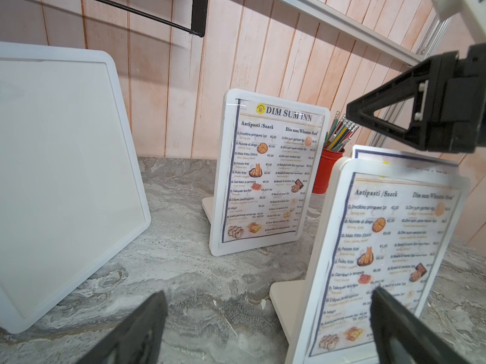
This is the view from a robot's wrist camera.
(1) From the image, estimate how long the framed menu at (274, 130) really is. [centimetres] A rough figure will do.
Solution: around 21cm
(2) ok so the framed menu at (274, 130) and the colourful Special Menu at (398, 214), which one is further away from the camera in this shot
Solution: the framed menu
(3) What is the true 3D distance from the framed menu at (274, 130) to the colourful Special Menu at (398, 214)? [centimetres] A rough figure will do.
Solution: around 16cm
